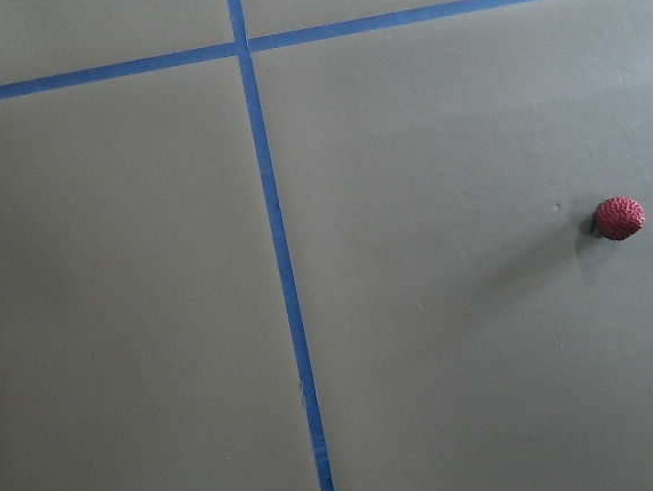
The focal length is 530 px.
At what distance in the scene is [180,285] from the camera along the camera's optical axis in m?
0.386

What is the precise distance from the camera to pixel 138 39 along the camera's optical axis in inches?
15.35

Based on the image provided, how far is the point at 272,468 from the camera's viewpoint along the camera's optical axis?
383 millimetres

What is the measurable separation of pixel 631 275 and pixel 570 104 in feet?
0.440

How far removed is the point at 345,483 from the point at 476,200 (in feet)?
0.745

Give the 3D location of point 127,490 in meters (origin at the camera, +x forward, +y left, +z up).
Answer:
(0.381, 0.144, -0.177)

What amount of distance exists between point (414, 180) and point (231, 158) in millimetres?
135

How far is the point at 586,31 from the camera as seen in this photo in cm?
39.7

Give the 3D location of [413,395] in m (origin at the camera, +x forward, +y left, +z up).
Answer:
(0.387, -0.063, -0.109)

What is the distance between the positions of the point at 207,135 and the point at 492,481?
32.7cm

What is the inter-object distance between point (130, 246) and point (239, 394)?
0.133m

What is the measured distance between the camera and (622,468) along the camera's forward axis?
0.388m

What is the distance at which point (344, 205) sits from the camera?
390 mm

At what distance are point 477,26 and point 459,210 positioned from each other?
13.6cm

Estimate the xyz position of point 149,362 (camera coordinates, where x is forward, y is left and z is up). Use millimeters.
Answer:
(384, 128, -84)

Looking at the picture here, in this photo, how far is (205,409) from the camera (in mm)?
384

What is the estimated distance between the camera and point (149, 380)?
38.3 cm

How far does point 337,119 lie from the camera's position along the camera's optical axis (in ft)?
1.285
